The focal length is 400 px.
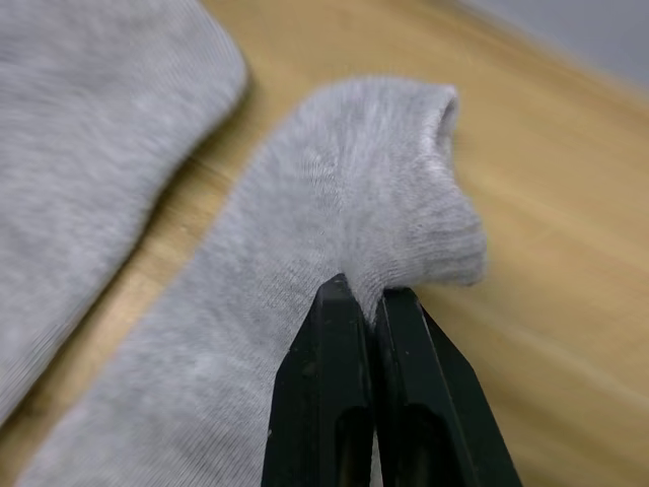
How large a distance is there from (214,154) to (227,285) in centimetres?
5.7

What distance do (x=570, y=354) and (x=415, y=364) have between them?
98 millimetres

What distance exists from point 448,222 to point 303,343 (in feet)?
0.119

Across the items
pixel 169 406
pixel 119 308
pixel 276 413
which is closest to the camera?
pixel 276 413

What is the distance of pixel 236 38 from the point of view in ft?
0.565

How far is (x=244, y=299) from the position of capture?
0.108m

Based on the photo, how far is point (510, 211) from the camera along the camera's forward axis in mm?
150

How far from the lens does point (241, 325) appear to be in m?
0.105

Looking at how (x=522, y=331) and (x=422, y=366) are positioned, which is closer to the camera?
(x=422, y=366)

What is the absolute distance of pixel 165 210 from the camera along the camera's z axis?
137 mm

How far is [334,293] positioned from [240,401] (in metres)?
0.043

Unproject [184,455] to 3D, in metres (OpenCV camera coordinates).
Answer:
(-0.034, 0.051, 0.094)

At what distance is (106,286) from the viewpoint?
4.98 inches

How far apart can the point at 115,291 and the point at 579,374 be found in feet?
0.503

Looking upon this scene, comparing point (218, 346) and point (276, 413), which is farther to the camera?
point (218, 346)

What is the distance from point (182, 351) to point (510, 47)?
0.188 meters

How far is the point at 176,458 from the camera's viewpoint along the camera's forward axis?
9.4 cm

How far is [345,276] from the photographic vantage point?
8.1cm

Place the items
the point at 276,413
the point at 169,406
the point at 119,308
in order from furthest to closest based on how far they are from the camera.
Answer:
1. the point at 119,308
2. the point at 169,406
3. the point at 276,413

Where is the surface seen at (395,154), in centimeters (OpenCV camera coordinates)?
(1.7, -2.1, 9.6)

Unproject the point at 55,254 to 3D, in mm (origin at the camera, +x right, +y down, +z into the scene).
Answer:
(-87, 4, 127)

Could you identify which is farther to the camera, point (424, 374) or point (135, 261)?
point (135, 261)

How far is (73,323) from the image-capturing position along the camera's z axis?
0.119 metres
